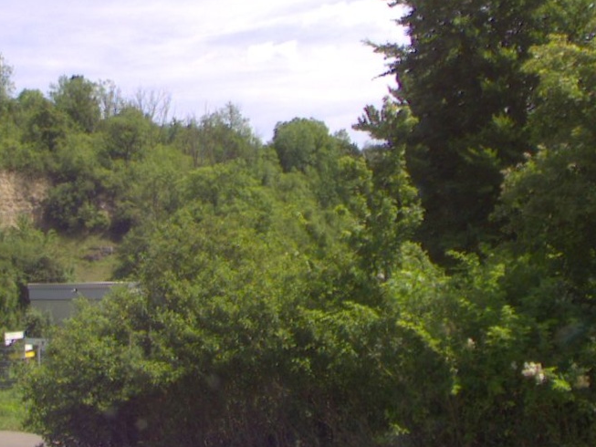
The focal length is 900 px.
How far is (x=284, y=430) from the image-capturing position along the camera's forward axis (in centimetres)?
1330

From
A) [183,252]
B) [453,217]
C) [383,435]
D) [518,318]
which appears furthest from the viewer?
[453,217]

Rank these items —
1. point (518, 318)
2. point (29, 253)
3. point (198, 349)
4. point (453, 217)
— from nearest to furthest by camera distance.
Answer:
point (518, 318)
point (198, 349)
point (453, 217)
point (29, 253)

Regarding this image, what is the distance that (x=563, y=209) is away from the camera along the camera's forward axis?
12787mm

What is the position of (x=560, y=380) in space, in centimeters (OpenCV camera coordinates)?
(291, 176, 1112)

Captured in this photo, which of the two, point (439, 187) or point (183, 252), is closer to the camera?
point (183, 252)

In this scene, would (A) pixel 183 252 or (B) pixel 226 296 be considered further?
(A) pixel 183 252

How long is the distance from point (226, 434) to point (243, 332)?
4.95 feet

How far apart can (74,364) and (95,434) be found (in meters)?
1.46

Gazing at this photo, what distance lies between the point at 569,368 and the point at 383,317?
2242mm

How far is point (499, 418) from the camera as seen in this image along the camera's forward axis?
1180 centimetres

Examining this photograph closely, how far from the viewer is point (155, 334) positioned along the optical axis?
47.6 feet

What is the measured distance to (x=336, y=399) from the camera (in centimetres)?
1310

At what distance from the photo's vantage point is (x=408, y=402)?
12.2m

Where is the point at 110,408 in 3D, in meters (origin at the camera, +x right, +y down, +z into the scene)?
(-2.99, 2.88, 14.23)

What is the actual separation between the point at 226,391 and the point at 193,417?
2.33 ft

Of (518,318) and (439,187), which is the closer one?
(518,318)

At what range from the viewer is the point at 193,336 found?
523 inches

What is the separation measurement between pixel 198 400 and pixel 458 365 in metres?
4.09

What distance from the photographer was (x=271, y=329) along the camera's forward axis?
1301cm

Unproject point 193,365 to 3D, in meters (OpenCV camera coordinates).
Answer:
(-1.57, 2.05, 13.53)

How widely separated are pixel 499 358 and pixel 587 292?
1920 mm

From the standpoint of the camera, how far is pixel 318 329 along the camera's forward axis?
12.7 m
